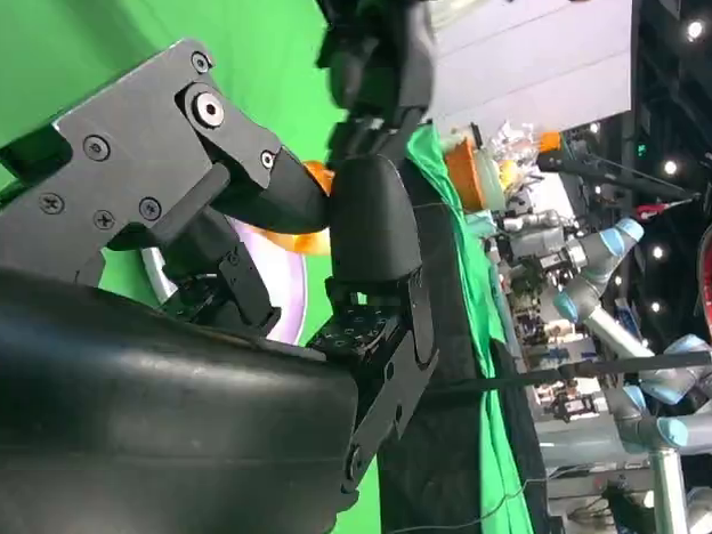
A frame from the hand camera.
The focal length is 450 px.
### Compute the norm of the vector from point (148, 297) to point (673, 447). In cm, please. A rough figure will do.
104 cm.

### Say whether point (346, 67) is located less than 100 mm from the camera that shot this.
No.

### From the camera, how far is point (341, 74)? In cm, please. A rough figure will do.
24 cm.

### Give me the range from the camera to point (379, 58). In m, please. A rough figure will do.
0.26 m.

